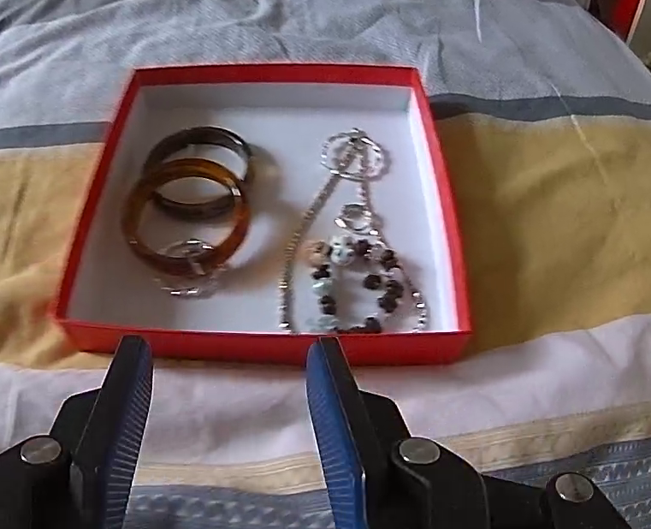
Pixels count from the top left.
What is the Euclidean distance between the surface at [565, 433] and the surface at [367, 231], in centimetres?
around 16.4cm
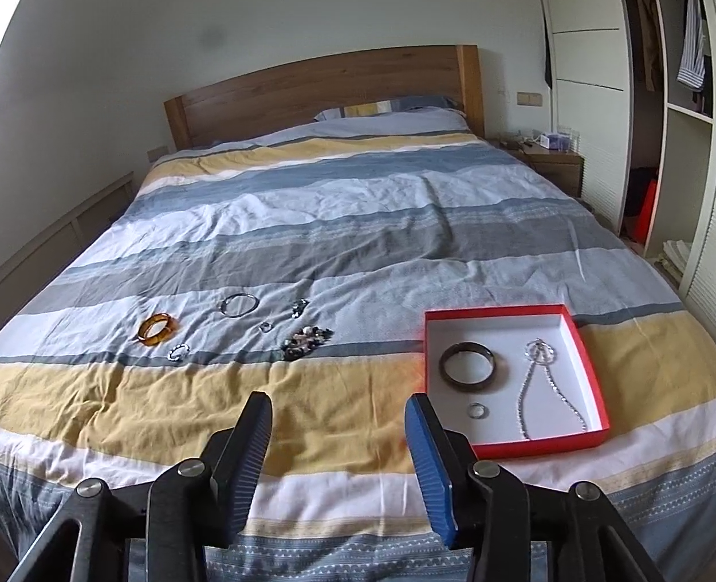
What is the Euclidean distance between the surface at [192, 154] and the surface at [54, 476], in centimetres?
around 171.8cm
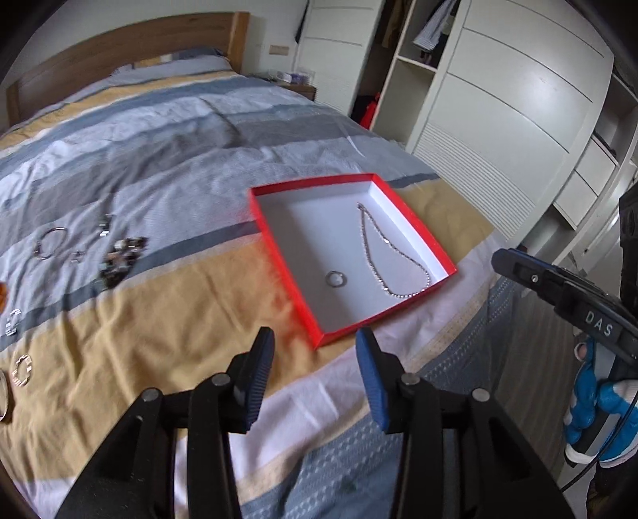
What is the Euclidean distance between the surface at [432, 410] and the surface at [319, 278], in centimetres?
around 22.4cm
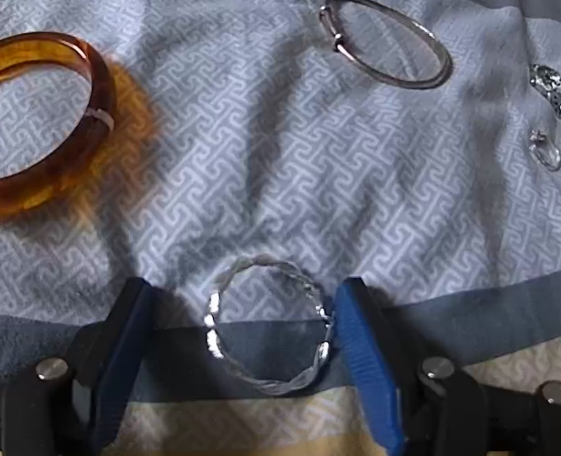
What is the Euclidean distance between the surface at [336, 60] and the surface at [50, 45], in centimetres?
around 11.5cm
